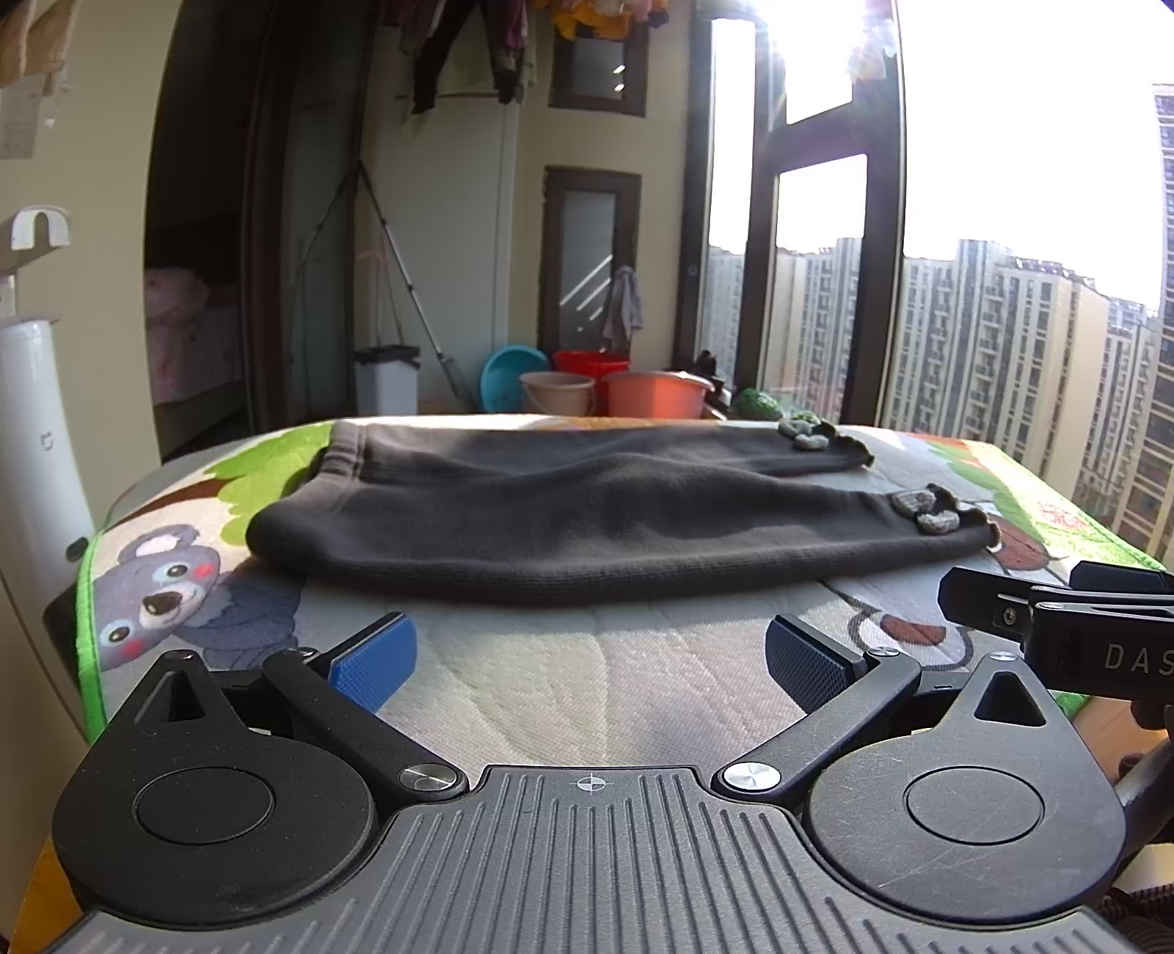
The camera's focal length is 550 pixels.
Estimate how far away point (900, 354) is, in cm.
115.8
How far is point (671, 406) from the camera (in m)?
1.878
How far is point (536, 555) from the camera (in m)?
0.263
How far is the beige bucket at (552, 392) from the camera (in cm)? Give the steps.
True size: about 25.6 cm
Opposite edges: (525, 393), (595, 395)
Size in pixels = sqrt((595 - 525)^2 + (395 - 393)^2) = 70 px
Depth = focal length * true size / size in pixels = 550 * 25.6 / 70 = 201.1 cm
